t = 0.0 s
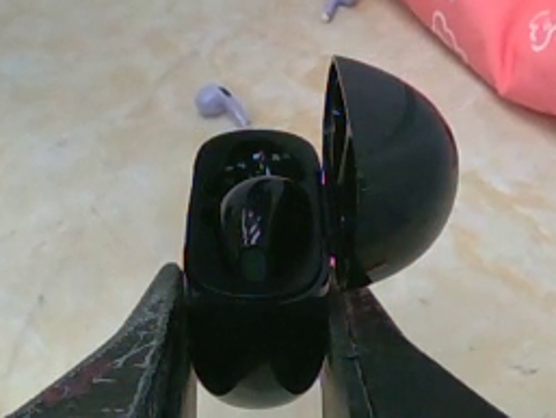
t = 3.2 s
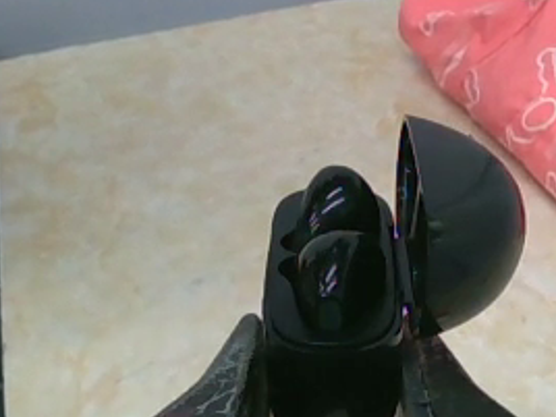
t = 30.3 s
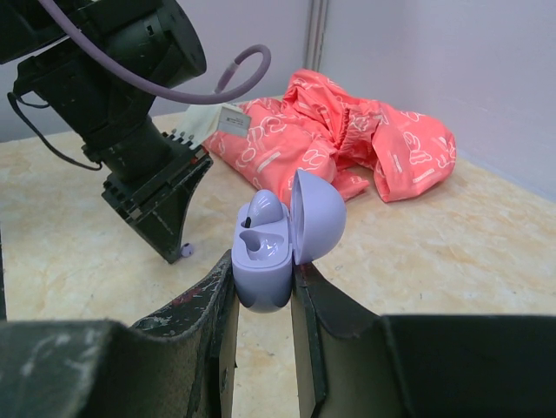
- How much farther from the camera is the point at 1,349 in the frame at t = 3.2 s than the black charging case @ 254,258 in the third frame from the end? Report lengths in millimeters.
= 308
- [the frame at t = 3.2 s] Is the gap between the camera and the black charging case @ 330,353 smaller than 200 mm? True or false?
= true
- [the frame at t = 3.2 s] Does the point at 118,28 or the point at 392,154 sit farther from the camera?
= point at 118,28
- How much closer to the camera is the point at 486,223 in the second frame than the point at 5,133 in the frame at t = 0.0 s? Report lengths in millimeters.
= 314
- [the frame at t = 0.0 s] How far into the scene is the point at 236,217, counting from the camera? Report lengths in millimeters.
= 116
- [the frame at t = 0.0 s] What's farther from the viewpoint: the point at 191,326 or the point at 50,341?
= point at 50,341
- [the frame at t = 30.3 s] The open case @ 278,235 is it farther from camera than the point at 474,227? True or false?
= false
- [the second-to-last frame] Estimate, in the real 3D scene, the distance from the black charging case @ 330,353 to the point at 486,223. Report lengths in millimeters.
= 28
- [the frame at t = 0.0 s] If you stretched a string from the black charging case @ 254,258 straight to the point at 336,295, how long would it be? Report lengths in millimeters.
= 20
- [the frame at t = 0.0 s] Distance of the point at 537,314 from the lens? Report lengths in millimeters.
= 340
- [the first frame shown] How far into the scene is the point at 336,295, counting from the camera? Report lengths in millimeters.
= 128
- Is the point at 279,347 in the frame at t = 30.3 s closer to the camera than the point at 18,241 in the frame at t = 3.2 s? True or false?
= true
